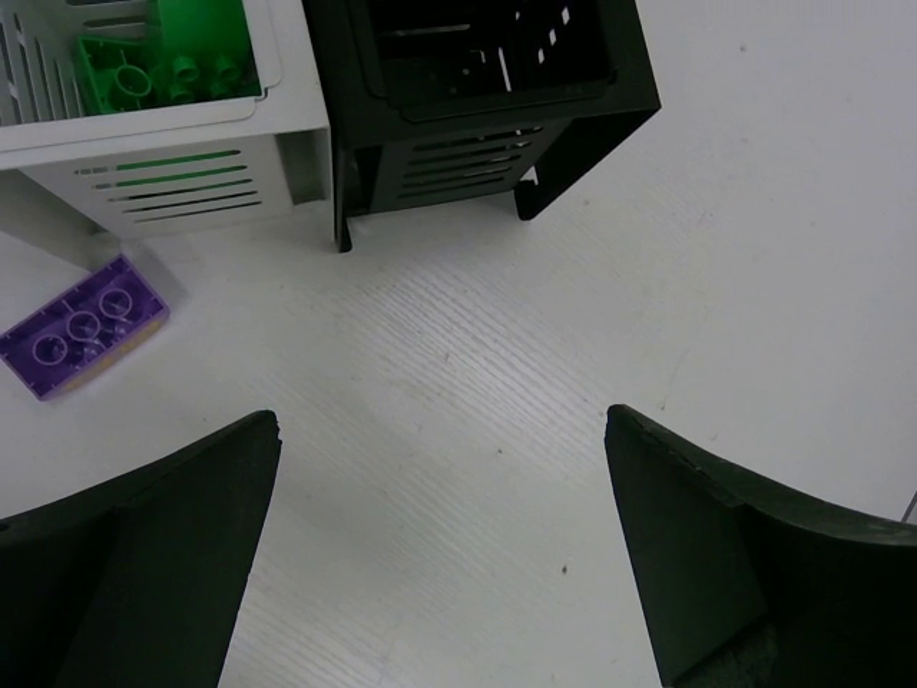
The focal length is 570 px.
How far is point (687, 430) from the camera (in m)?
0.324
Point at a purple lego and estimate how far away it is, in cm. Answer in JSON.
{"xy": [93, 323], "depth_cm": 24.5}
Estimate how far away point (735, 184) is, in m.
0.344
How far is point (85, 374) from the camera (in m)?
0.246
